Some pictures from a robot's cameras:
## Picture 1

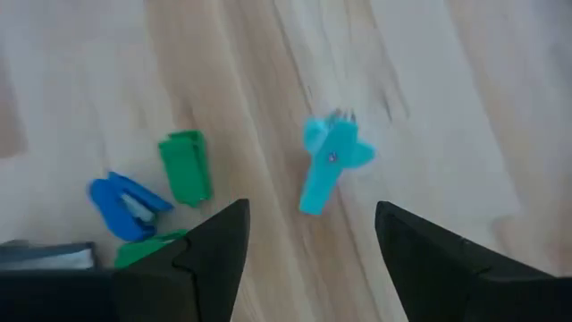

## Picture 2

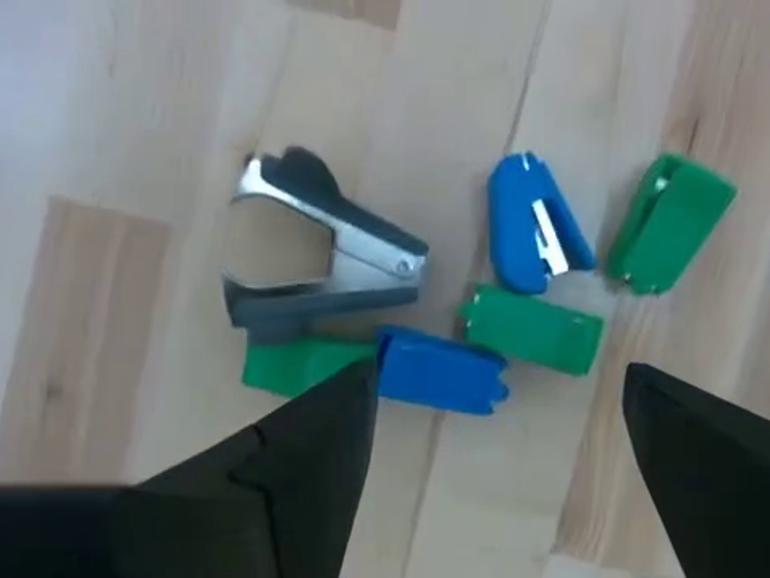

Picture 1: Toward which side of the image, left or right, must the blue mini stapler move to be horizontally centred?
Right.
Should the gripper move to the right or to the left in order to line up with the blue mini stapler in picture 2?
Right.
